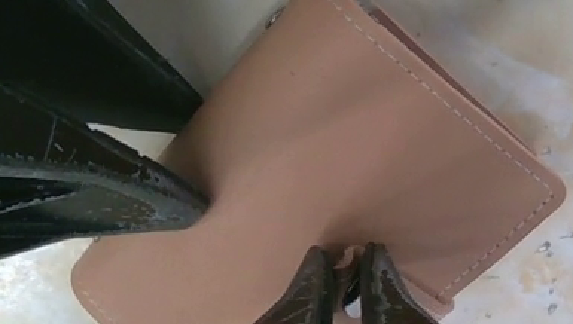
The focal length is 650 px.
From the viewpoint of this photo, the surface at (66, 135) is 10.7cm away.
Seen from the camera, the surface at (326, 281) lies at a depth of 11.8cm.
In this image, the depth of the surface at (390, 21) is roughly 14.8cm.
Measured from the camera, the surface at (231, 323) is 16.2cm away.
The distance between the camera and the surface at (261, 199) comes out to 14.9cm.
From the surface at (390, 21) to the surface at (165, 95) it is 5.4cm.
